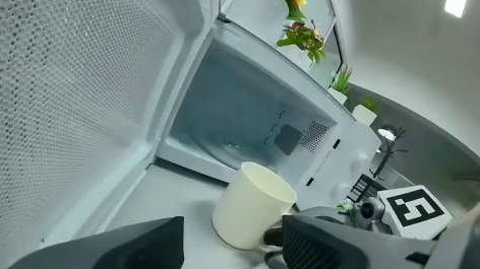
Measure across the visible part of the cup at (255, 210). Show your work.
Actual size ≈ 6.8 cm
Edge pixels: (224, 190), (274, 223)
Size in the image = sqrt((274 - 224)^2 + (223 - 190)^2) = 60 px
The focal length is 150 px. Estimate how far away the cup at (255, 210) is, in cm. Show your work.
Depth = focal length * actual size / size in the image = 150 * 6.8 / 60 = 17.0 cm
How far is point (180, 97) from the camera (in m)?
0.209
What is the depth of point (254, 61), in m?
0.213
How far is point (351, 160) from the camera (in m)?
0.286
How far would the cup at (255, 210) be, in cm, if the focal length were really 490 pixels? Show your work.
Depth = focal length * actual size / size in the image = 490 * 6.8 / 60 = 55.5 cm
